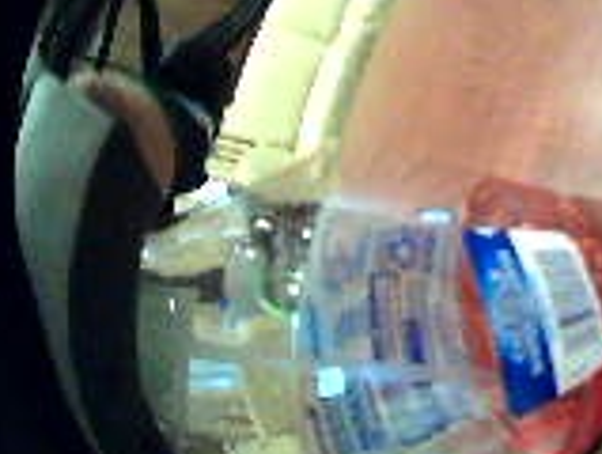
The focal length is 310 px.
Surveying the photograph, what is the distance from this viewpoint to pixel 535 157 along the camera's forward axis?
5.23 inches

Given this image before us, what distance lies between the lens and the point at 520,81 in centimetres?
14.9

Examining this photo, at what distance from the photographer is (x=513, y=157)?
15.3 cm

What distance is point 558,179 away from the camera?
11.6 centimetres

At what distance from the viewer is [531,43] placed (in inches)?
5.47

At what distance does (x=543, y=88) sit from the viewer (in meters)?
0.13

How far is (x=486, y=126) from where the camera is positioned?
0.18 meters

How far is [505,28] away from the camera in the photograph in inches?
6.70

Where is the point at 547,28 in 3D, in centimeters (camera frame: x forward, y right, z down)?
(12.5, 14.5, -13.2)

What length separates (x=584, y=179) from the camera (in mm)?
99
